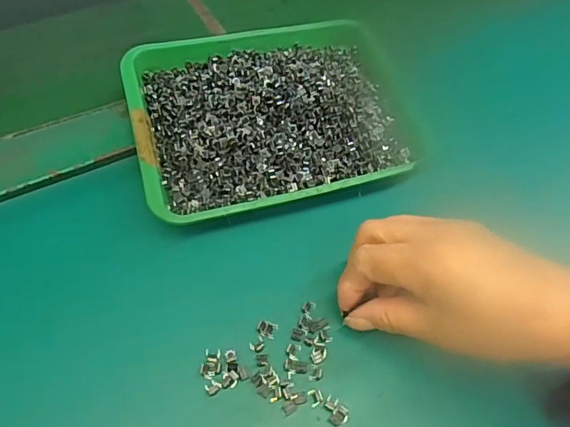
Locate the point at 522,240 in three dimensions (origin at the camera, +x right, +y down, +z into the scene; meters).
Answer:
(0.426, 0.048, 0.846)

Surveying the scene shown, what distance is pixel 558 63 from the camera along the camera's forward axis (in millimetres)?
741

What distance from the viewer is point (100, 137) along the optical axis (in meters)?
0.364

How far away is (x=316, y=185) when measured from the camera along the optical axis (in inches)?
13.08

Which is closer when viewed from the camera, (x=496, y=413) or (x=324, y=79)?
(x=496, y=413)

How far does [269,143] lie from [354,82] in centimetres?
9.6

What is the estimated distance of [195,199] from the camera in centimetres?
32.6

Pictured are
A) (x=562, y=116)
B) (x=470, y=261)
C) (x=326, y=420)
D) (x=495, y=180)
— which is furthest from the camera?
(x=495, y=180)

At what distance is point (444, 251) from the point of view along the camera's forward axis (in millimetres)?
237

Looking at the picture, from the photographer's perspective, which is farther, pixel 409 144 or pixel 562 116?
pixel 409 144

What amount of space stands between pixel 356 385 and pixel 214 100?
0.224 metres

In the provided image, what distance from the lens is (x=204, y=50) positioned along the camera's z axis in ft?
1.289

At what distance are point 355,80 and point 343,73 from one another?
0.039 feet

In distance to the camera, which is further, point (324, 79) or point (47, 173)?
point (324, 79)

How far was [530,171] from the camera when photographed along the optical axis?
0.816 meters

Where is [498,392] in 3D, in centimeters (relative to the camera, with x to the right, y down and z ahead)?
(12.5, 10.5, 27.6)

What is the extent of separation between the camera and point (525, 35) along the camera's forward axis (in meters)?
0.793

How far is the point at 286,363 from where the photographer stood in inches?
10.99

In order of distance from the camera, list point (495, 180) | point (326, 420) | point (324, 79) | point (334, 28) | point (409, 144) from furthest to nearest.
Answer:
point (409, 144) > point (495, 180) > point (334, 28) > point (324, 79) > point (326, 420)

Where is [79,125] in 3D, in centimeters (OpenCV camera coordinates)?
(-15.8, -6.8, 36.4)

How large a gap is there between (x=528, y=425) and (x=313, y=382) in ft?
0.403

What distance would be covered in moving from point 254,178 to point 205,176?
3.5 centimetres

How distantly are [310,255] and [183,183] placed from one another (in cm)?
10.2
